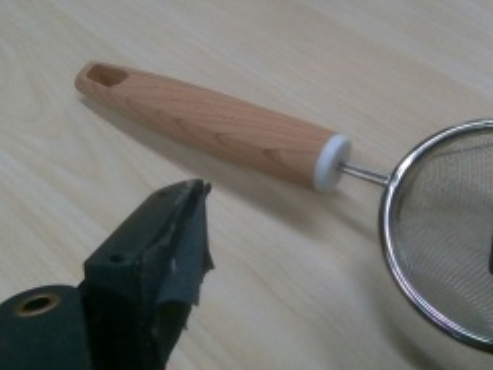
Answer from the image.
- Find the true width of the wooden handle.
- 2.1 cm
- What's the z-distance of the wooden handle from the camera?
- 14.6 cm
